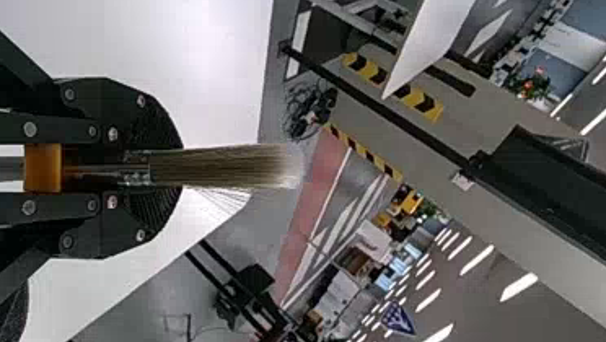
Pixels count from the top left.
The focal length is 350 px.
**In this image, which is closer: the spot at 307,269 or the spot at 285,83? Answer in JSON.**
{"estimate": "spot at 285,83"}

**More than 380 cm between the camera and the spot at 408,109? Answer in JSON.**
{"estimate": false}

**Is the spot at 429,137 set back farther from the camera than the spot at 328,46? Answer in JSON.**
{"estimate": false}

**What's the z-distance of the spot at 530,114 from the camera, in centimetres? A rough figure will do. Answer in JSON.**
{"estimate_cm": 254}

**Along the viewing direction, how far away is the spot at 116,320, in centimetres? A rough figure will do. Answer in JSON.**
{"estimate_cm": 247}

